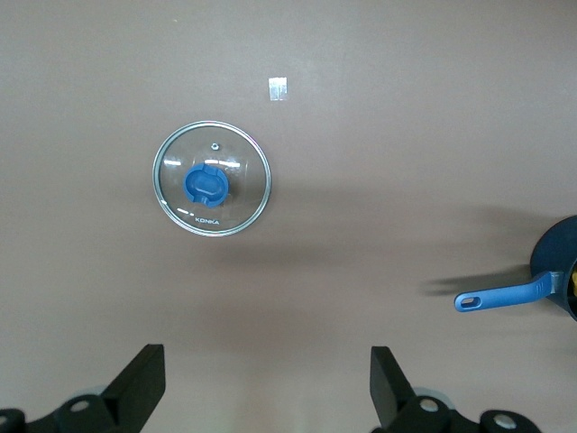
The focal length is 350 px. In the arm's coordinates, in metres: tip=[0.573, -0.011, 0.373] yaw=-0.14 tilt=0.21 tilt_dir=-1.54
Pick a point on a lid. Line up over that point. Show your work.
Lid: at (211, 167)
Where the gripper would land: (274, 187)
Gap right in the image ≈ -0.083 m
Gap up in the image ≈ 0.040 m
Image right, in the arm's axes = (cos(yaw), sin(yaw)) = (cos(-0.14), sin(-0.14)) = (0.990, -0.140)
Image up, in the arm's axes = (-sin(yaw), cos(yaw)) = (0.140, 0.990)
Move = gap right * image right + gap up * image up = -0.083 * (0.990, -0.140) + 0.040 * (0.140, 0.990) = (-0.077, 0.051) m
New position = tip + move = (0.573, -0.011) + (-0.077, 0.051) = (0.496, 0.040) m
Distance to move = sqrt((-0.077)^2 + 0.051^2) = 0.092 m
Lined up to begin with (within 0.02 m)? 0.092 >= 0.02, so no
